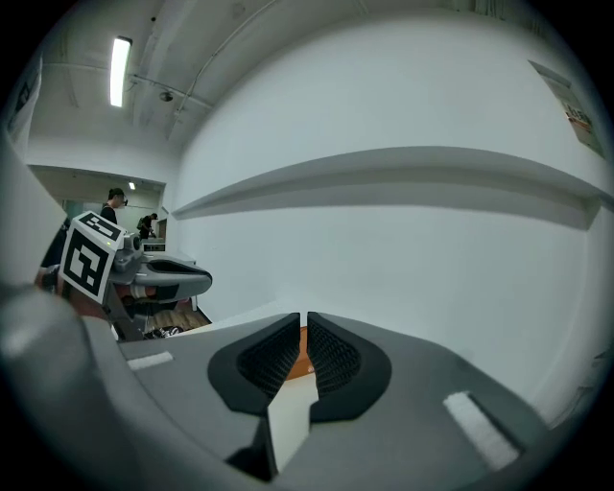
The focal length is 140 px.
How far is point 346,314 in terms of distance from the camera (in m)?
0.60

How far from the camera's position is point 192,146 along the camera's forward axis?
1.72 metres

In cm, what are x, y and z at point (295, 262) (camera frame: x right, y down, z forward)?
(-6.5, 10.0, 74.2)

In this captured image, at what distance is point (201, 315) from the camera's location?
4.907ft

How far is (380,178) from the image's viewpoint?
517 mm

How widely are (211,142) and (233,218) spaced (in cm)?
98.0

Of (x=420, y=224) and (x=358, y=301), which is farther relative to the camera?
(x=358, y=301)

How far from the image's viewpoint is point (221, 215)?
120.8cm

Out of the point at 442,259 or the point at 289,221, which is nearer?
the point at 442,259

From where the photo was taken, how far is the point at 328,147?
478 mm

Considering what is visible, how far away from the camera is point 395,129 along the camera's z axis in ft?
1.15

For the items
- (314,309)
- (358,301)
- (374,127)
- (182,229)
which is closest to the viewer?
(374,127)

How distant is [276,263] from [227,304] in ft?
2.59

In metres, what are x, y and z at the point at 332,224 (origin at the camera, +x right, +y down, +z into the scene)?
(0.110, -0.080, 0.631)

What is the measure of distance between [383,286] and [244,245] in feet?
2.96

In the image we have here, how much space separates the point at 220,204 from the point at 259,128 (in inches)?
31.78

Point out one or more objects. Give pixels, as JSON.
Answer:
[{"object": "box", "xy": [304, 349]}]

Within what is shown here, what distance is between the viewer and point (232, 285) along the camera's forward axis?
109.7 cm
